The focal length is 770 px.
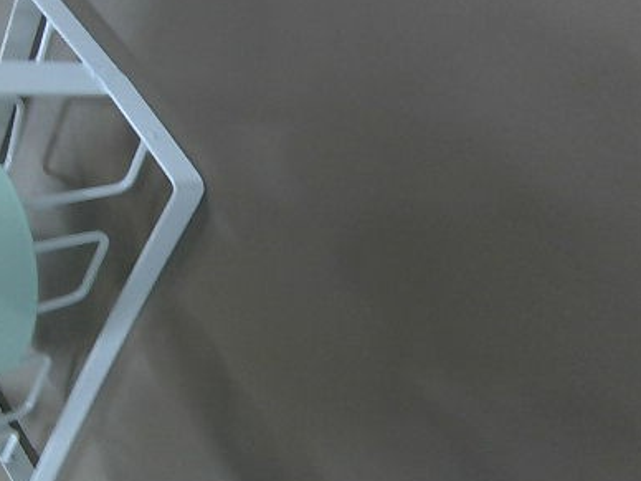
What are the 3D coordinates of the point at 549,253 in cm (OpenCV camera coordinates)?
(6.3, 0.4, 21.1)

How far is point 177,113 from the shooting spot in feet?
0.991

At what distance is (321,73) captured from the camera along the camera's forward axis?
0.254 m

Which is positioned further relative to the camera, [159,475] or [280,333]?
[159,475]

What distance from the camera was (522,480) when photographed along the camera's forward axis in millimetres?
226

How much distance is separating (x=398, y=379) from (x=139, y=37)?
0.172m

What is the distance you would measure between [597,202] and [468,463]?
0.297 feet

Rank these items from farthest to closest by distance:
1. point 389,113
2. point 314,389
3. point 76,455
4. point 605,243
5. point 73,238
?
point 76,455 > point 73,238 > point 314,389 > point 389,113 > point 605,243

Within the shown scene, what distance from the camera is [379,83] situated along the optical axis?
0.240 metres

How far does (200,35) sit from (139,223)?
85 mm

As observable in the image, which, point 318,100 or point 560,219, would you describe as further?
point 318,100

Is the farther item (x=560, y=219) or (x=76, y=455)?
(x=76, y=455)

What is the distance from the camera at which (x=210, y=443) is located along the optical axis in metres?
0.317

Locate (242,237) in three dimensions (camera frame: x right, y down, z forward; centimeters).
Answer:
(-2.9, -0.1, 28.8)

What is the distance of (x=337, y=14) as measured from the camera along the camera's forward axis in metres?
0.247

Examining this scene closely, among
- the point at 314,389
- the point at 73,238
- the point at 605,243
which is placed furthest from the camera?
the point at 73,238

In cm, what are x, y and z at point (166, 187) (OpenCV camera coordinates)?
(-6.3, -2.1, 31.1)

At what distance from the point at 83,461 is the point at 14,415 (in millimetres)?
42

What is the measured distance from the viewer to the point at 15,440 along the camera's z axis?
0.404 m

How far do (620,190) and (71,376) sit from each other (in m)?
0.282

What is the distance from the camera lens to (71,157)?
0.353 meters

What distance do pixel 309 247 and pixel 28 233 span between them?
9.2 centimetres

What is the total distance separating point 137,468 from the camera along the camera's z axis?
1.161ft
